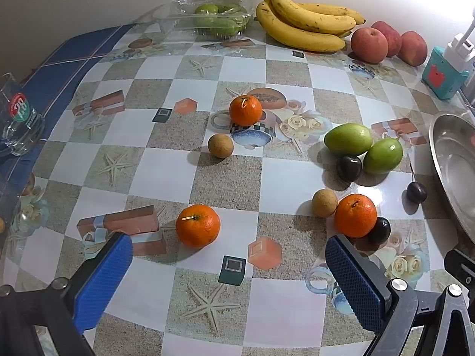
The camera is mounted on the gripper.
gripper opening for the tangerine at (199, 223): 4 cm
the tangerine at (199, 223) depth (from camera): 18 cm
the small tan fruit at (325, 200) distance from lens: 19 cm
